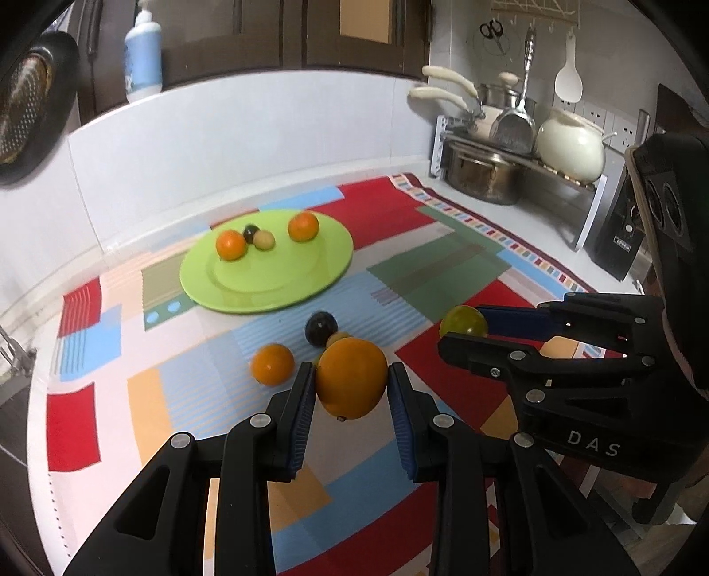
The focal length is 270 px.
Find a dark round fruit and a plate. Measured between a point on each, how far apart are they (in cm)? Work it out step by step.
Dark round fruit: at (321, 324), depth ≈ 22.7 cm
Plate: at (286, 274), depth ≈ 30.6 cm
Offset across the image ≈ 7.0 cm
Depth offset = 30.6 - 22.7 = 7.9 cm
Distance = sqrt(offset across the image^2 + depth offset^2) = sqrt(7.0^2 + 7.9^2) = 10.6 cm
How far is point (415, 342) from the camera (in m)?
0.242
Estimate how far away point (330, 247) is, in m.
0.333
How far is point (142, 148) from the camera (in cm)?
25.3
